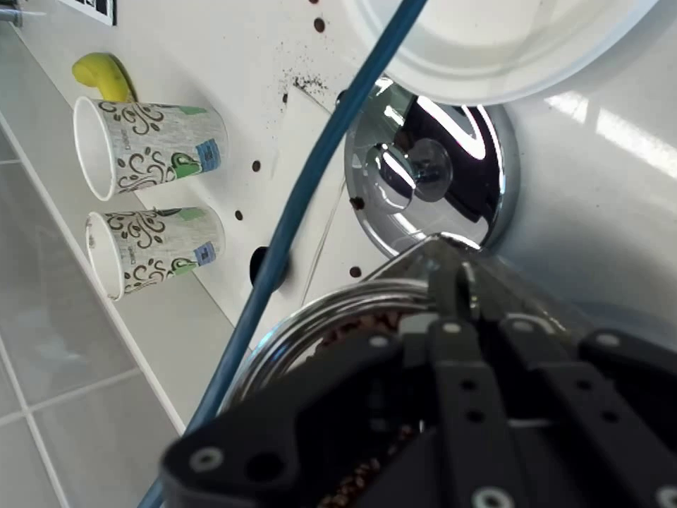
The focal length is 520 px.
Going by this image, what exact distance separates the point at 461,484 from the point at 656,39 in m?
0.224

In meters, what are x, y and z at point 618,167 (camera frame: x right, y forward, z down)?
(0.132, 0.238, -0.041)

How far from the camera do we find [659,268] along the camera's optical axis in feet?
0.767

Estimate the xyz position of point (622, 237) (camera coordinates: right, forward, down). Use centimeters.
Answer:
(13.7, 24.4, -0.8)

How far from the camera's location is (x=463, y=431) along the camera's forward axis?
8.3cm

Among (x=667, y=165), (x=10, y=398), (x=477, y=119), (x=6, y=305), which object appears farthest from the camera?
(x=6, y=305)

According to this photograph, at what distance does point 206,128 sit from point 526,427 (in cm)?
44.7

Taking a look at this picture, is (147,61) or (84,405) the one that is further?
(147,61)

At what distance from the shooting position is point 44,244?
24.76 inches

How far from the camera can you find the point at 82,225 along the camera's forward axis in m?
0.655

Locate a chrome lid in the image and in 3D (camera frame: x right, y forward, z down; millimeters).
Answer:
[432,169], at (56, 304, -50)

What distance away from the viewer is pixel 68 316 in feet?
1.835

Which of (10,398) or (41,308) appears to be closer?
(10,398)

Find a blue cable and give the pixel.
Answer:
(301, 204)

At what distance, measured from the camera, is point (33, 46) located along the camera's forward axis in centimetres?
94.3

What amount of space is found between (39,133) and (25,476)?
0.536 metres

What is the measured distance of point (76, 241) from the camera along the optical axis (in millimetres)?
634

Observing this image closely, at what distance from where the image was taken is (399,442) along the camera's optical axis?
0.124 metres

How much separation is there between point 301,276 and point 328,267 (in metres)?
0.042
